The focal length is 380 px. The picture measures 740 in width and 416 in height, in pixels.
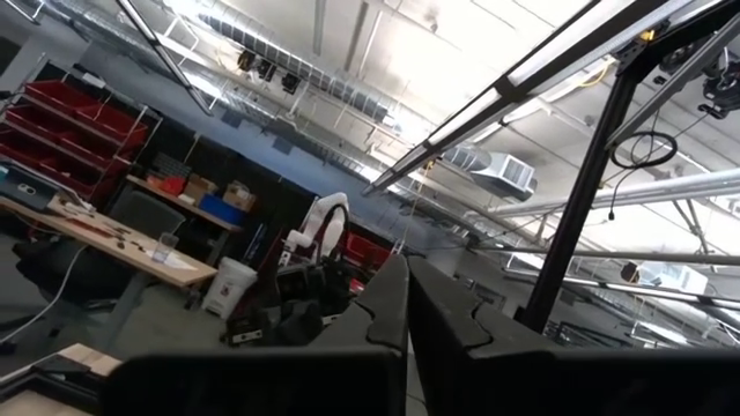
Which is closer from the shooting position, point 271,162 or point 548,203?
point 548,203

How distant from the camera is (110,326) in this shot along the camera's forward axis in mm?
2200

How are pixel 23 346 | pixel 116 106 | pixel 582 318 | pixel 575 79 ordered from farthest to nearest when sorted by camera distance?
pixel 582 318 → pixel 116 106 → pixel 575 79 → pixel 23 346

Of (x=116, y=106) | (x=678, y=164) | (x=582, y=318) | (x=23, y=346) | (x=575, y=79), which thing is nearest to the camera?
(x=23, y=346)

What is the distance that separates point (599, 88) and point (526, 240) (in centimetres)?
269.5

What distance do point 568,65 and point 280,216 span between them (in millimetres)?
3857

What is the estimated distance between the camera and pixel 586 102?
283.1 cm

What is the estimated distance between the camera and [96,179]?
3.98 metres

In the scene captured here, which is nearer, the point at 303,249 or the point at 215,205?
the point at 303,249

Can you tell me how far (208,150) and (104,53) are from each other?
169.9cm

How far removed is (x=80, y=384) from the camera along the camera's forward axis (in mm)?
587

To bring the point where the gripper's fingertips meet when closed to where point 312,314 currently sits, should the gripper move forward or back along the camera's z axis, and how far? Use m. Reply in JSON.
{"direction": "forward", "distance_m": 0.377}

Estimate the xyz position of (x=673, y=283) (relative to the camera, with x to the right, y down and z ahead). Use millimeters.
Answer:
(3231, 778, 3976)

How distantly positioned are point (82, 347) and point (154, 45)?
14.376ft

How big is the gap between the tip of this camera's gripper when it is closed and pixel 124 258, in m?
2.14

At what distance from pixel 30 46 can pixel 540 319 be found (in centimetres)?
589.7

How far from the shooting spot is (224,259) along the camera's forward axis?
4.43 meters

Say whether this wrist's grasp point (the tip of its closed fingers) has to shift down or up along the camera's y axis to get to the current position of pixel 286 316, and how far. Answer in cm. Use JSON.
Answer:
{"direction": "down", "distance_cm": 11.6}

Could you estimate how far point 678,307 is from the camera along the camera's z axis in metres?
4.39

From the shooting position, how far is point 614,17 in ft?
4.22

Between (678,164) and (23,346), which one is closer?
(23,346)

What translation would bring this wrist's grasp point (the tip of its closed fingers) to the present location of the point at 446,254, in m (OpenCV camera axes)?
(1.022, 0.587, 5.109)

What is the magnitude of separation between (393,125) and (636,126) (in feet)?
10.84

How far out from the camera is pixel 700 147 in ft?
8.55

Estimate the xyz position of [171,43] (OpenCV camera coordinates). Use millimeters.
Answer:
(-2267, -1896, 4182)

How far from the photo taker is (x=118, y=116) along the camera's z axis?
407.7 centimetres

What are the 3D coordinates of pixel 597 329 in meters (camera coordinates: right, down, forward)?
(2.863, 1.513, 4.731)
